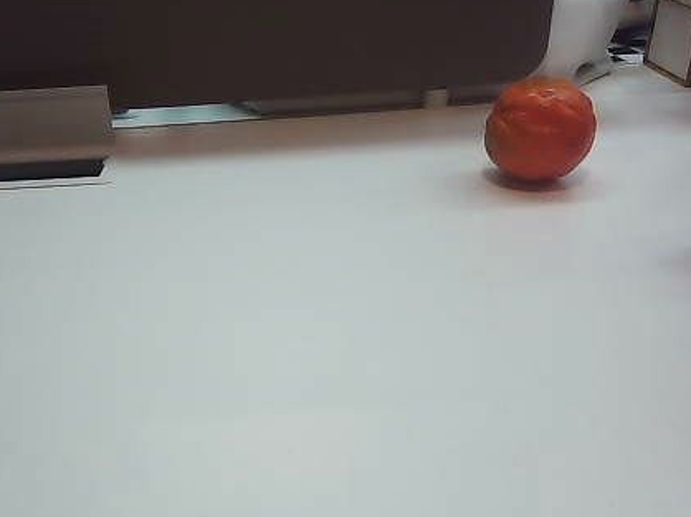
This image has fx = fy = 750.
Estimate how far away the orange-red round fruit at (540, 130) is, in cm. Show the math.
Physical size: about 7.5 cm
Opposite edges: (540, 76), (540, 180)
Apparent size = 180 - 76 = 104 px
Distance from the camera = focal length * physical size / apparent size = 750 * 7.5 / 104 = 54.1 cm
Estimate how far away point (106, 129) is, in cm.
72.3
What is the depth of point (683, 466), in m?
0.32
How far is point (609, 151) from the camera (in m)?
0.64
